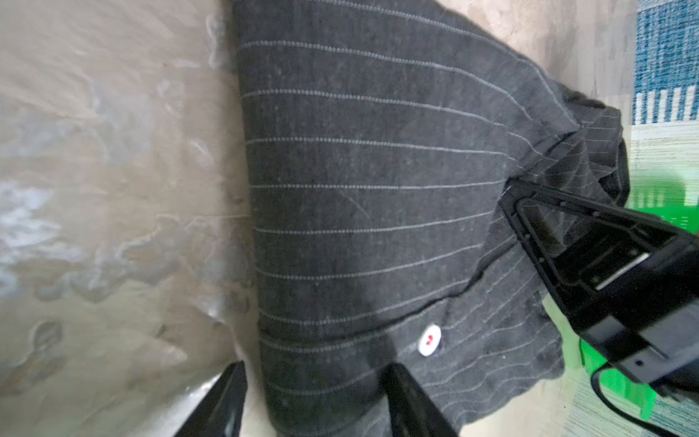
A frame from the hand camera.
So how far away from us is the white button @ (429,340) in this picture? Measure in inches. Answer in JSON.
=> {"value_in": 4.9}
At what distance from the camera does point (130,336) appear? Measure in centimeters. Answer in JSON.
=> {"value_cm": 7.3}
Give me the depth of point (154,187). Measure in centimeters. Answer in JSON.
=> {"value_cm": 7.2}
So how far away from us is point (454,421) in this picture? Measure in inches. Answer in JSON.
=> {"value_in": 7.5}
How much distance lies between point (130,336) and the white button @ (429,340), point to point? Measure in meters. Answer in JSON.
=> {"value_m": 0.112}
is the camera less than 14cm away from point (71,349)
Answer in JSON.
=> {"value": true}
